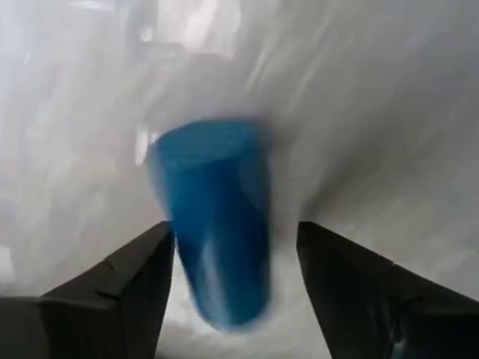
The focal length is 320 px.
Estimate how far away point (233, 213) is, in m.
0.092
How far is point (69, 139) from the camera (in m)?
0.113
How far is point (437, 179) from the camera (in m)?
0.094
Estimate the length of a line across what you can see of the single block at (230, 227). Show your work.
Physical size ≈ 6.9 cm
Endpoints: (195, 122), (260, 316)
Apparent size = √((260 - 195)² + (316 - 122)²) = 205 px
